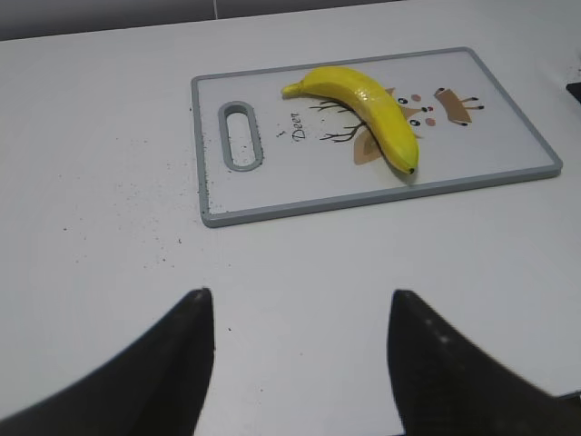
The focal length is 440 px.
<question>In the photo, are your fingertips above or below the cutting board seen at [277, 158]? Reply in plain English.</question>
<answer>In the photo, the fingertips are below the cutting board seen at [277, 158].</answer>
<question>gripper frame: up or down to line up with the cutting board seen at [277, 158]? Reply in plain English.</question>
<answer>In the gripper's frame, the vertical direction toward the cutting board seen at [277, 158] is down.</answer>
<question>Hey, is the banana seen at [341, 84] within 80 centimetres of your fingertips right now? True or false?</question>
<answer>True.</answer>
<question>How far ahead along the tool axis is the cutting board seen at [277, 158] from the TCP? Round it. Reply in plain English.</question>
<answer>Moving straight along its axis, the tool tip reaches the level of the cutting board seen at [277, 158] after 35 centimetres.</answer>
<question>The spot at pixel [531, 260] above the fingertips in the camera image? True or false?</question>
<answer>True.</answer>
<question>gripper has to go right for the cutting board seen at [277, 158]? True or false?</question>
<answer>False.</answer>
